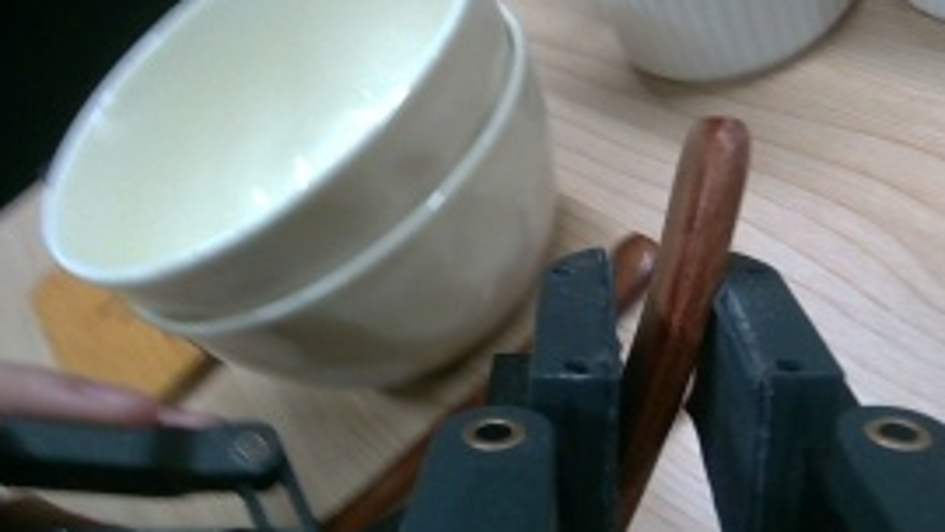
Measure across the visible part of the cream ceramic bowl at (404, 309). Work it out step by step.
True span ≈ 9.0 cm
Opposite edges: (252, 370), (548, 141)
Span in the image = √((548 − 252)² + (370 − 141)²) = 374 px
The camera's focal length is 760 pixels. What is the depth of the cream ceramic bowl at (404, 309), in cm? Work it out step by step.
Distance = focal length × true span ÷ span in the image = 760 × 9.0 ÷ 374 = 18.3 cm
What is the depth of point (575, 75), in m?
0.284
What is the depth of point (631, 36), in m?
0.245
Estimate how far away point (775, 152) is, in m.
0.219
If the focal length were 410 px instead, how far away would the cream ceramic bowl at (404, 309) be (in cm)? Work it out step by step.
Distance = focal length × true span ÷ span in the image = 410 × 9.0 ÷ 374 = 9.9 cm
